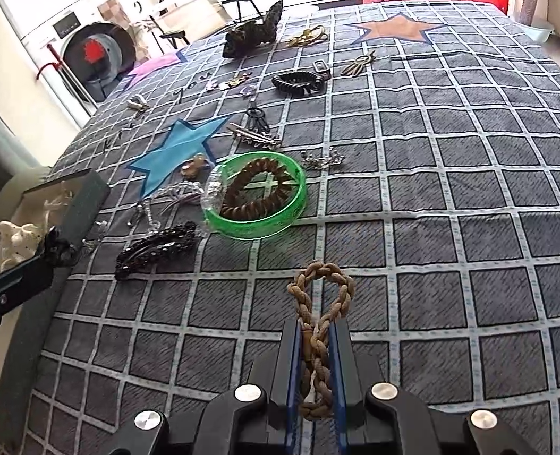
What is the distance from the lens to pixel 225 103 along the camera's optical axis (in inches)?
14.33

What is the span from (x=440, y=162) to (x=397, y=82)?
12.6cm

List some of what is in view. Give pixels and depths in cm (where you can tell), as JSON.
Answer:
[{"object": "black beaded hair clip", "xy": [157, 249], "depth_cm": 24.0}, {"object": "brown braided bracelet", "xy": [321, 292]}]

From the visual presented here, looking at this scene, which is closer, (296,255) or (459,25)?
(296,255)

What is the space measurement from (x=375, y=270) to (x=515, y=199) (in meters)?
0.11

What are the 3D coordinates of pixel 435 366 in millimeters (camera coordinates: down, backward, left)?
(69, -139, -77)

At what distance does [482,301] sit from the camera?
0.15m

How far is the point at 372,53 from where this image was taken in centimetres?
34.4

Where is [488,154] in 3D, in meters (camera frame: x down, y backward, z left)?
(-0.058, -0.206, -0.154)

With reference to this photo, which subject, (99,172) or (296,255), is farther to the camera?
(99,172)

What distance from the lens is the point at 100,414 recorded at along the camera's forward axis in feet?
0.58

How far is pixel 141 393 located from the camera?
17.9 cm

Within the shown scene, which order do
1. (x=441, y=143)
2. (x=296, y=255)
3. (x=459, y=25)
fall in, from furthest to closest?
(x=459, y=25), (x=441, y=143), (x=296, y=255)

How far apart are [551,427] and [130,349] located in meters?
0.26

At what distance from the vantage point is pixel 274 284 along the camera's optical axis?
7.80 inches

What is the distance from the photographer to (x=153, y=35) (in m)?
1.71

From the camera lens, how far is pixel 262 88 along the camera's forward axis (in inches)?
14.13

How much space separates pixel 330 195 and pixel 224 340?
11.9 cm
